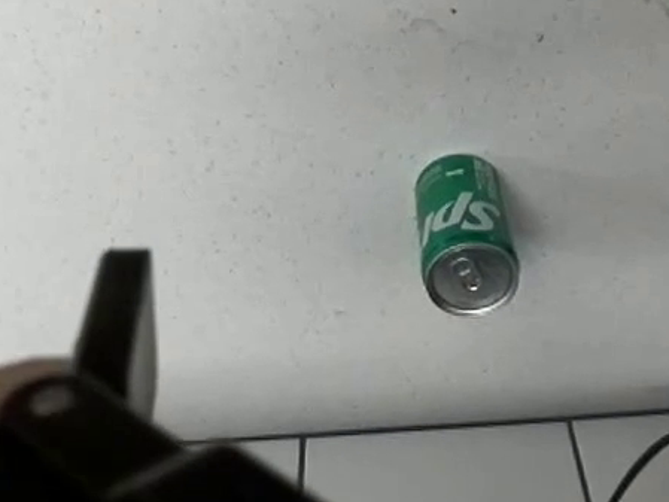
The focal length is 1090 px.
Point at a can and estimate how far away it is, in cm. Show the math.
Pixel: (465, 251)
Endpoints: (420, 244), (507, 224)
Span in pixels = √((507 − 420)² + (244 − 224)²) = 89 px
Physical span ≈ 5.4 cm
Distance = focal length × physical span / span in pixels = 1090 × 5.4 / 89 = 66.1 cm
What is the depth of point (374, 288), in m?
0.78
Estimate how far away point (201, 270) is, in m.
0.78
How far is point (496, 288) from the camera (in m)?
0.65
